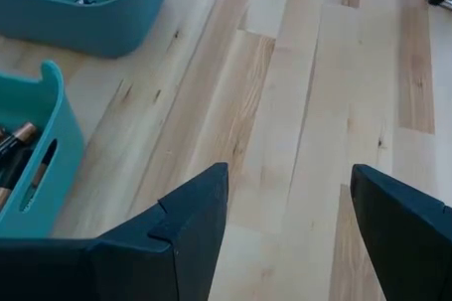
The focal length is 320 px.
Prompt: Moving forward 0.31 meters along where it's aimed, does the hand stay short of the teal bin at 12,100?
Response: No.

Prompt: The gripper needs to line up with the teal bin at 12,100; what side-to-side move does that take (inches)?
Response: left by 8.3

